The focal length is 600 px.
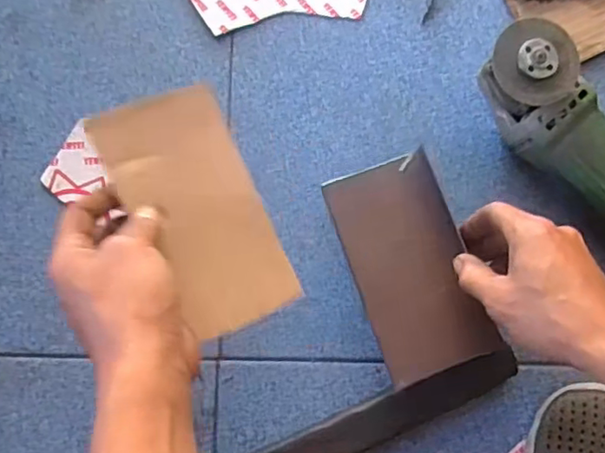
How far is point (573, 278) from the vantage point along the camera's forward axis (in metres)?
0.357

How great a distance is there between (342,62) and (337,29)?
30 millimetres

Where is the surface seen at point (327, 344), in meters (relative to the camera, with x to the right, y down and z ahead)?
(0.021, 0.098, 0.495)

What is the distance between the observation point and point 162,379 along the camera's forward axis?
0.300m

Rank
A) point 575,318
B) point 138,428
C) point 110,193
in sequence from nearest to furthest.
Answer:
1. point 138,428
2. point 575,318
3. point 110,193

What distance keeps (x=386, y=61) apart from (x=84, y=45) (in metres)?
0.258

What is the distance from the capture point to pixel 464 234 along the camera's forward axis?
443mm

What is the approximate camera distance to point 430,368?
17.30 inches

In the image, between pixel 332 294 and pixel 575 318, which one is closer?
pixel 575 318

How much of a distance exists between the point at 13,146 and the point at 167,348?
0.951ft

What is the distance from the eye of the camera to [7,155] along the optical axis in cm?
50.7

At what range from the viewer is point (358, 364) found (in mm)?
495

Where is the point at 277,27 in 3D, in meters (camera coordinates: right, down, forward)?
(-0.022, -0.172, 0.518)

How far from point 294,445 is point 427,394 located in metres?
0.109

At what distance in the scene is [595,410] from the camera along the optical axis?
0.451 m

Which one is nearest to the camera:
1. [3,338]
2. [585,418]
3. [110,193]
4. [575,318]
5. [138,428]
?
[138,428]

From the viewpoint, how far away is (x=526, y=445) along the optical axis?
1.586 feet

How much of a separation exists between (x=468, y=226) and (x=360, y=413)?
165 mm

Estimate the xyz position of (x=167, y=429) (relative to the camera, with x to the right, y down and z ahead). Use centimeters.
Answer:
(-6.4, 9.6, 28.9)

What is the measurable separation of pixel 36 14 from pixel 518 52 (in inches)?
15.61

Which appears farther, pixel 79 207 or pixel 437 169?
pixel 437 169

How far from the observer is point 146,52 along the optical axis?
1.696ft

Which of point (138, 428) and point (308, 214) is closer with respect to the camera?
point (138, 428)
